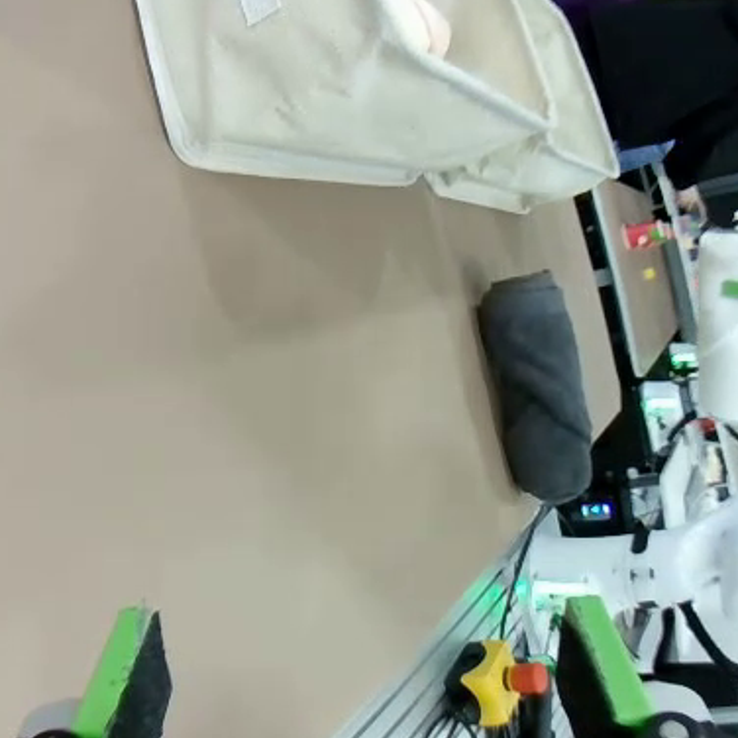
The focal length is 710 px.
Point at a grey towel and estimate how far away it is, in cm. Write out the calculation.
Pixel: (538, 383)
Edge pixels: (513, 278), (562, 502)
Size in pixels = √((562 - 513)² + (502 - 278)²) = 229 px
Actual size ≈ 21.0 cm
Distance = focal length · actual size / size in pixels = 710 · 21.0 / 229 = 65.1 cm
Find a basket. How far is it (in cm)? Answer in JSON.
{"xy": [313, 79], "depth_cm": 30.8}
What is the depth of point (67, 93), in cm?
28.7
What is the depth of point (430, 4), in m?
0.52
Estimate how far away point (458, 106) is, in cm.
36.3
